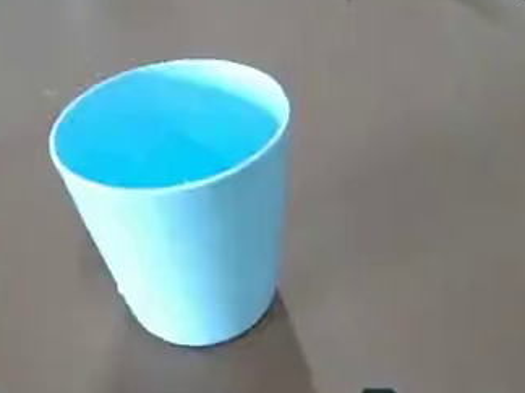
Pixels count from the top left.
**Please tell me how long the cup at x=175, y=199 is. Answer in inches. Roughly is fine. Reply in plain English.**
End to end, the cup at x=175, y=199 spans about 4 inches.

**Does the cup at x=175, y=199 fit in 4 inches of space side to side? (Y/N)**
Y

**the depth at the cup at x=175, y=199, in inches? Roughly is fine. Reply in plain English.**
The distance from the camera to the cup at x=175, y=199 is 7 inches.

